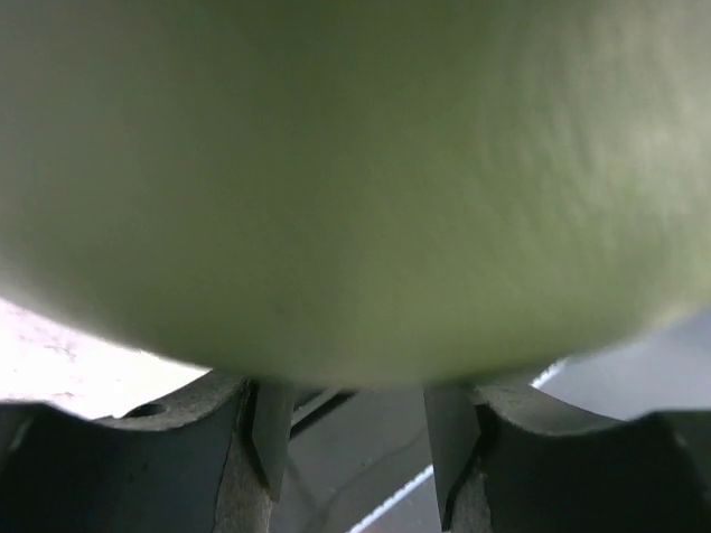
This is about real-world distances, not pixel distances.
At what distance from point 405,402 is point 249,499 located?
0.27 meters

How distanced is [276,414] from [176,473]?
5.6 cm

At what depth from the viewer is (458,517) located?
89 millimetres

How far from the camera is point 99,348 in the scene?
8.81 inches

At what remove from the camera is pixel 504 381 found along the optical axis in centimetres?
9.0

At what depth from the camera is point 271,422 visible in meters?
0.10

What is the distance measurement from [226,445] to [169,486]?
15 mm

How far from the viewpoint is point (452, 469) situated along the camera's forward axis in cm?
9.3

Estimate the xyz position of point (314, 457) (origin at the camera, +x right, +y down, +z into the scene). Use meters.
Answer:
(-0.030, 0.136, 0.312)

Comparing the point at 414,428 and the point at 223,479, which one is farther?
the point at 414,428

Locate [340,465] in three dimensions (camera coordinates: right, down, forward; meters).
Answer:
(-0.011, 0.148, 0.325)

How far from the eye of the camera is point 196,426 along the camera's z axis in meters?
0.06

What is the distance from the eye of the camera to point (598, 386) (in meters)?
0.47

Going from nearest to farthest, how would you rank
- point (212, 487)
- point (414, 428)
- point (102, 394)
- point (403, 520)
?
point (212, 487) → point (102, 394) → point (414, 428) → point (403, 520)

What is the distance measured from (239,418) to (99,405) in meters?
0.20

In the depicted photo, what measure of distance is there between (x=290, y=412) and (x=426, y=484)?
0.30 metres

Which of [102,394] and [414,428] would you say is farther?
[414,428]

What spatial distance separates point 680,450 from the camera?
1.25 inches

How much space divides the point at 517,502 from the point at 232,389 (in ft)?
0.18

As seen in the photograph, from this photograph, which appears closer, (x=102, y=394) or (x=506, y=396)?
(x=506, y=396)

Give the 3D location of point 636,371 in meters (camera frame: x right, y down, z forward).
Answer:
(0.330, 0.123, 0.504)

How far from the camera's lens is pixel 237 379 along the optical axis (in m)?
0.09

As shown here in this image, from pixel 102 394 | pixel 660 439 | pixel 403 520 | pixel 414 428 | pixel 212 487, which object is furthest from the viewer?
pixel 403 520
